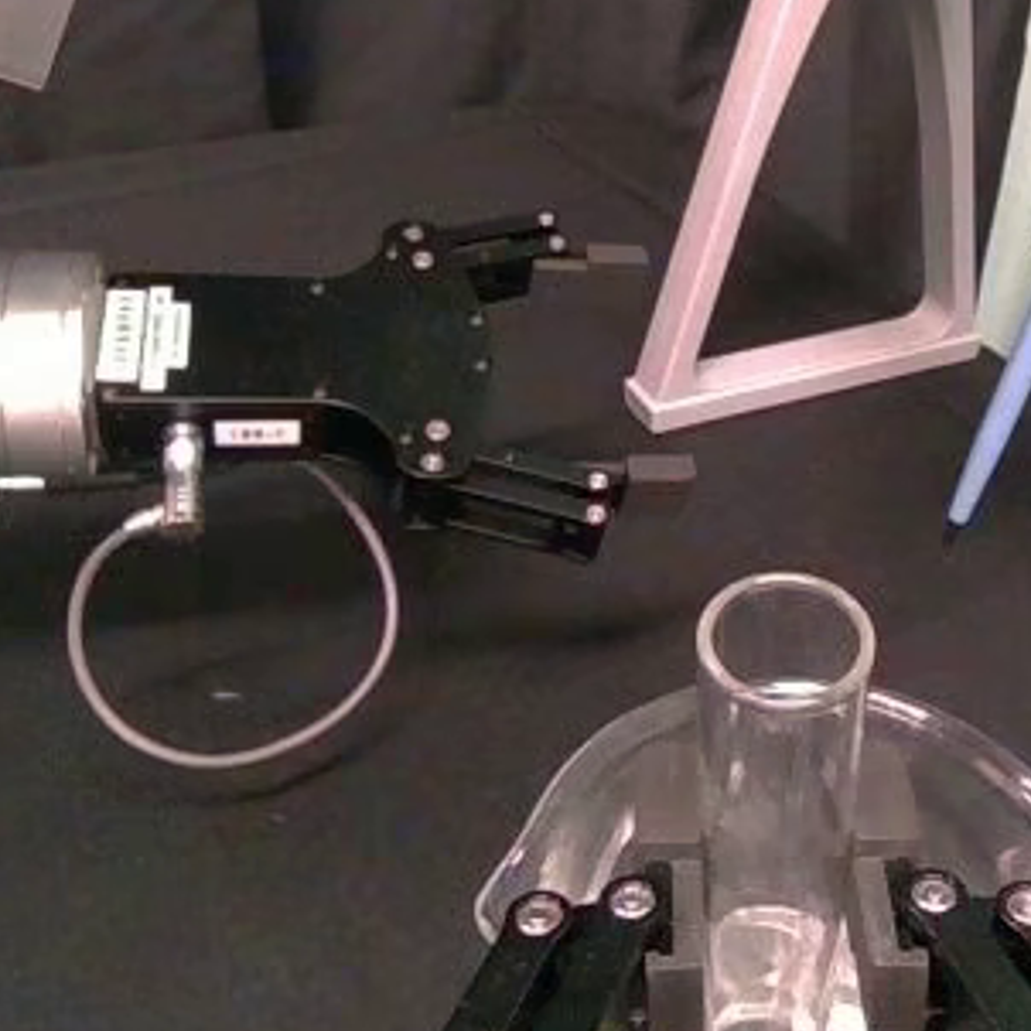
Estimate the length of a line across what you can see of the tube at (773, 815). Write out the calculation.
True span ≈ 1.6 cm
Opposite edges: (701, 815), (855, 815)
Span in pixels = 855 − 701 = 154 px
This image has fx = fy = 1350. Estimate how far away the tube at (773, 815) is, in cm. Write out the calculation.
Distance from the camera = focal length × true span ÷ span in pixels = 1350 × 1.6 ÷ 154 = 14.0 cm
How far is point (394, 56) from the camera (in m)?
0.778
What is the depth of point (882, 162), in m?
0.907
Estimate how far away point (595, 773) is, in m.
0.206
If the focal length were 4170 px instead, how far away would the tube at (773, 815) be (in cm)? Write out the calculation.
Distance from the camera = focal length × true span ÷ span in pixels = 4170 × 1.6 ÷ 154 = 43.3 cm
